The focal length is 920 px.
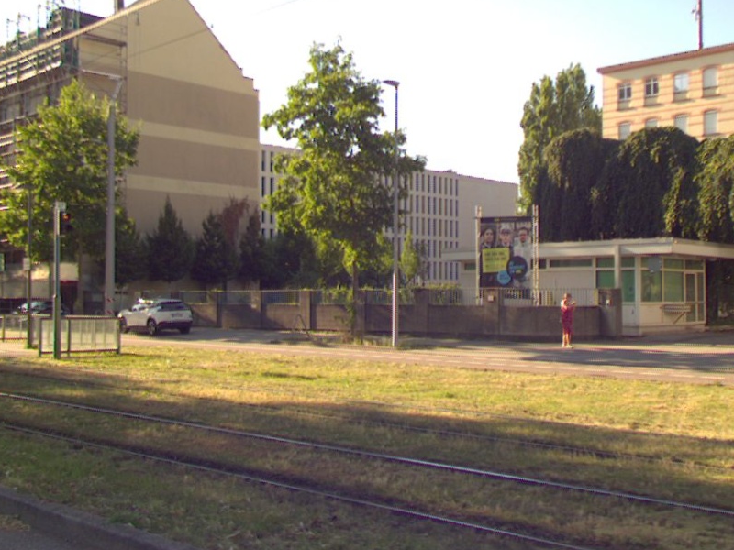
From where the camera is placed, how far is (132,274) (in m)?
52.8

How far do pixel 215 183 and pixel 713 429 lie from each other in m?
52.8

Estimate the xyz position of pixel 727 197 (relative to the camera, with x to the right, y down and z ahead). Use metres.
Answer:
(13.53, -2.83, 34.57)

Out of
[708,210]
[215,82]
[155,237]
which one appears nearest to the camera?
[708,210]

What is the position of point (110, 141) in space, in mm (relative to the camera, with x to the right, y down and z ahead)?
(-12288, -6215, 43600)

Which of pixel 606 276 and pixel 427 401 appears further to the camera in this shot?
pixel 606 276

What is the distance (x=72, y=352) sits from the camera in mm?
22243

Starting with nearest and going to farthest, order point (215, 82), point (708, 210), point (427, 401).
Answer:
point (427, 401), point (708, 210), point (215, 82)

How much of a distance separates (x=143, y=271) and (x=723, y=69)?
51.7 m

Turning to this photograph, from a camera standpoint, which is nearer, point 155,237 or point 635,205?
point 635,205

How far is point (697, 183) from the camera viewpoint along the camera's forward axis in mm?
35833

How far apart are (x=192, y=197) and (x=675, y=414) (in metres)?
50.3

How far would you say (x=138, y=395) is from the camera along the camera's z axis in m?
13.4

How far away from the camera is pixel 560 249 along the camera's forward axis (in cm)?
3444

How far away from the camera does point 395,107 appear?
30237 mm

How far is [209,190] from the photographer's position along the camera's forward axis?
60.6 m

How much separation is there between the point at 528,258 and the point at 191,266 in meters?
28.4

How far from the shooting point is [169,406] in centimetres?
1201

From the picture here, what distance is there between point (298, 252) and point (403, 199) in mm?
31620

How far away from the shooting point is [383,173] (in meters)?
30.0

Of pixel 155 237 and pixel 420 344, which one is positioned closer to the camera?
pixel 420 344

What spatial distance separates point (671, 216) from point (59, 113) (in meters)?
29.7

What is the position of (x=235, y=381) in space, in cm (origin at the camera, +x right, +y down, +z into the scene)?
(-234, 183, 1617)
